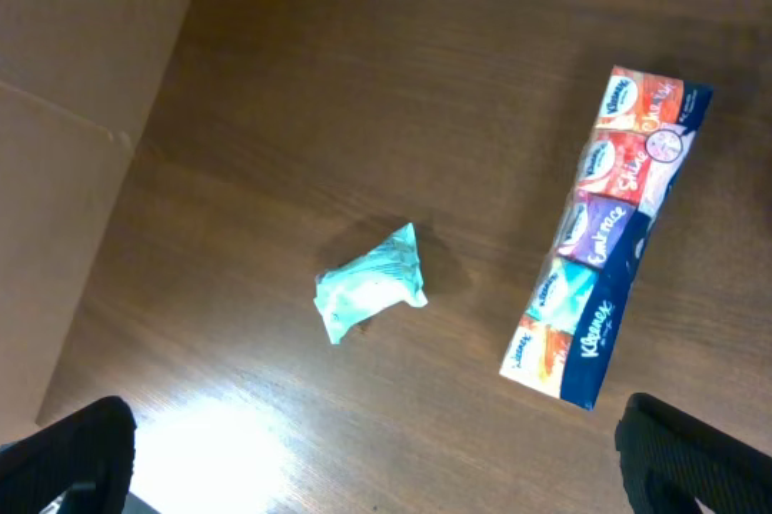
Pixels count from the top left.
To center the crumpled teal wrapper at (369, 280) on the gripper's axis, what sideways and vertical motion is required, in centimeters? 2.3 cm to the left, 13.5 cm down.
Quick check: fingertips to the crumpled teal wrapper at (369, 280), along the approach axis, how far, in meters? 0.305 m.
